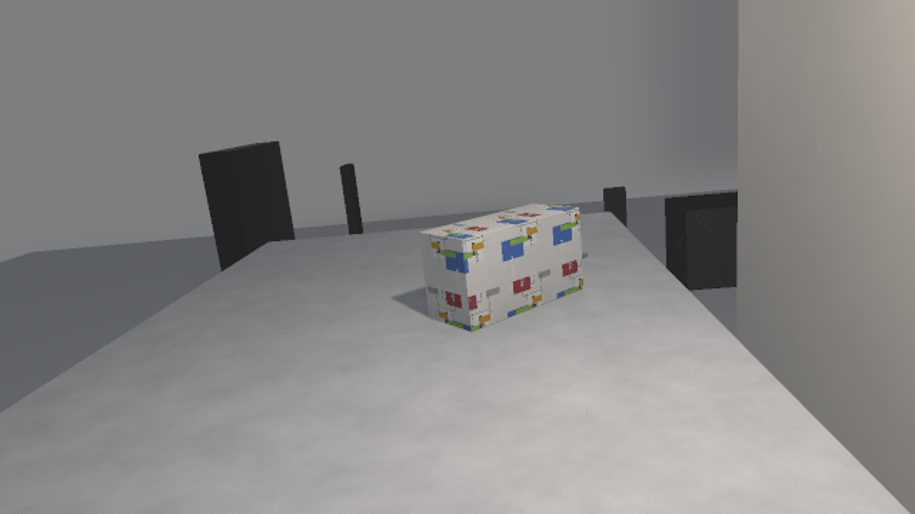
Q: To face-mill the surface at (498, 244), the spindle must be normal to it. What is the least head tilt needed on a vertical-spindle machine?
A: 90°.
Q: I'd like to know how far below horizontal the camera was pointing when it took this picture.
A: 14°.
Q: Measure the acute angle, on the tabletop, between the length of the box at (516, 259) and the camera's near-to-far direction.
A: 53°.
